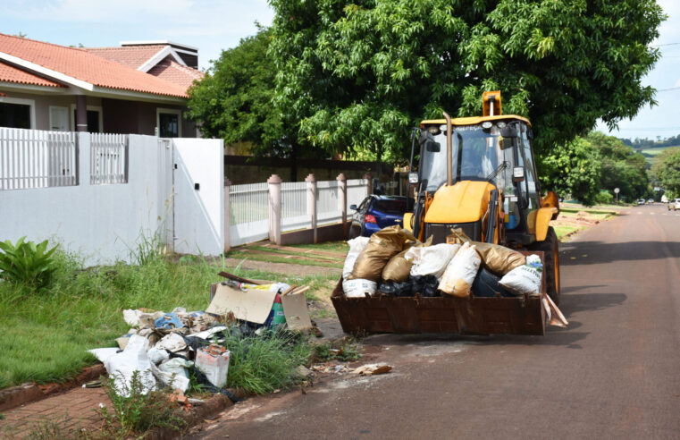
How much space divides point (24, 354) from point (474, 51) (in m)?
12.5

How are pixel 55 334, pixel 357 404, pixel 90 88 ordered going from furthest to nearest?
pixel 90 88
pixel 55 334
pixel 357 404

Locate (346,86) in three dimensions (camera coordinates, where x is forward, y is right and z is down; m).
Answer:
(19.09, 0.17, -3.62)

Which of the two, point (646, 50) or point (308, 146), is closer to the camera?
point (646, 50)

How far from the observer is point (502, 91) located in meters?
16.8

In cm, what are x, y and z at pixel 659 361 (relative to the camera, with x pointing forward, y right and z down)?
(746, 337, 150)

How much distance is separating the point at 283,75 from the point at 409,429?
15.4 meters

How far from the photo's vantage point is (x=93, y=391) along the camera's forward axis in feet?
20.4

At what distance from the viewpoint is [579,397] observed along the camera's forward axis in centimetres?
616

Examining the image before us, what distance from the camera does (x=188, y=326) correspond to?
7523 millimetres

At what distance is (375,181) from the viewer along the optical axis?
15359 millimetres

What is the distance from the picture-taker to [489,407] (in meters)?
5.93

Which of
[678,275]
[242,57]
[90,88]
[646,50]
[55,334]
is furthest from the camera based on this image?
[242,57]

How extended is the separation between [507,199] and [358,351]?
3728 mm

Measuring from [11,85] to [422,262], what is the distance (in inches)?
631

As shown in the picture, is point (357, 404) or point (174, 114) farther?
point (174, 114)

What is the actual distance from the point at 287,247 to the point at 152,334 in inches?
427

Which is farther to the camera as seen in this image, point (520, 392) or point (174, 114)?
point (174, 114)

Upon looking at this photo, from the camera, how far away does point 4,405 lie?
18.5 feet

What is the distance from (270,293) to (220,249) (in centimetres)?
696

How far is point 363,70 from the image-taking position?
17.8m

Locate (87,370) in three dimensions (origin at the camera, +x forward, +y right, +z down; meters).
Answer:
(6.51, -2.33, 1.39)

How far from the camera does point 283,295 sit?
7891 millimetres
